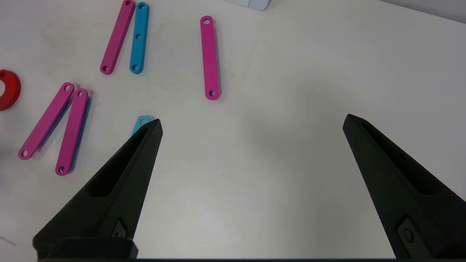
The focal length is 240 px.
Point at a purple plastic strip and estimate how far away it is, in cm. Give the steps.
Location: (81, 95)
Endpoints: (61, 175), (83, 89)
Size in pixels = sqrt((83 - 61)**2 + (175 - 89)**2) = 89 px
True size ~ 12.9 cm
Distance from the camera = focal length * true size / size in pixels = 240 * 12.9 / 89 = 34.8 cm
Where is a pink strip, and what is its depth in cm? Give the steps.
Location: (39, 133)
Endpoints: (22, 159), (72, 83)
Size in pixels = sqrt((72 - 22)**2 + (159 - 83)**2) = 91 px
True size ~ 13.0 cm
Distance from the camera = focal length * true size / size in pixels = 240 * 13.0 / 91 = 34.3 cm
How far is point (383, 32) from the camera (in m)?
0.35
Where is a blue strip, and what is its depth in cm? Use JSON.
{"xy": [138, 51], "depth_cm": 36.0}
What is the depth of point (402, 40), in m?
0.34
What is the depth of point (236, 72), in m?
0.35
